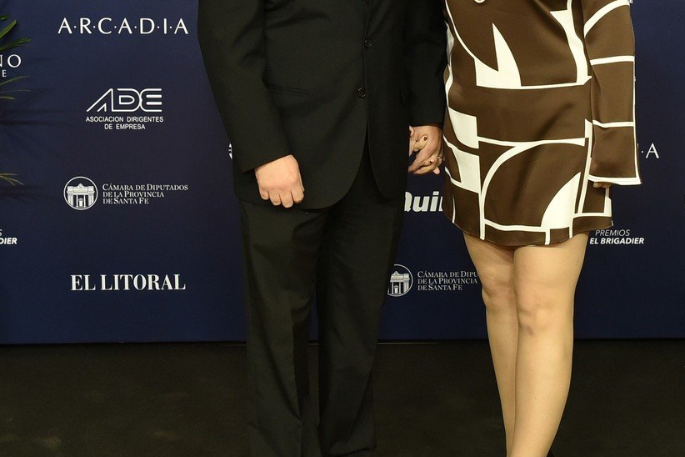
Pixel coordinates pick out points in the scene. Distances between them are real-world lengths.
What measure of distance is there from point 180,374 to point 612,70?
2.15m

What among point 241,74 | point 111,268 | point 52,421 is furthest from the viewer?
point 111,268

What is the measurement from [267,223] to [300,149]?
0.19 metres

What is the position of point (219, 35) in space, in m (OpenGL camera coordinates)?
(-0.27, 0.42, -2.49)

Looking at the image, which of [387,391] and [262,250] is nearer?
[262,250]

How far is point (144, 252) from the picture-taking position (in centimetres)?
428

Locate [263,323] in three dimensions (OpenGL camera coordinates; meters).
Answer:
(-0.18, -0.22, -2.70)

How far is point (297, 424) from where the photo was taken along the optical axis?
2716 millimetres

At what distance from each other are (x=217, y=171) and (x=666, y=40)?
1712 millimetres

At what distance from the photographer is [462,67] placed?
2.57 m

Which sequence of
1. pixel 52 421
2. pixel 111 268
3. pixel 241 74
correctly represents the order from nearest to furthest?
pixel 241 74, pixel 52 421, pixel 111 268

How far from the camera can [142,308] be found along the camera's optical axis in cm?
432

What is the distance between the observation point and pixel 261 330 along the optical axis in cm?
271

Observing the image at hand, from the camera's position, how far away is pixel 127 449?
11.1 ft

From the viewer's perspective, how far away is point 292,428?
8.91 ft

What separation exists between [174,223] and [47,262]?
0.49 m

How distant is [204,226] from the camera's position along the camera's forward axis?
14.0ft

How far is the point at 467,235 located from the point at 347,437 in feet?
2.02

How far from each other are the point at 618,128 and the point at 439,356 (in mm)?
1868

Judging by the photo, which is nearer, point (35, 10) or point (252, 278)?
point (252, 278)

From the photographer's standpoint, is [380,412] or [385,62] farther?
[380,412]

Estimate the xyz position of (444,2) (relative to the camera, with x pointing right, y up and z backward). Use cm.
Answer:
(23, 52, -259)

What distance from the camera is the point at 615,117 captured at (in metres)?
2.42
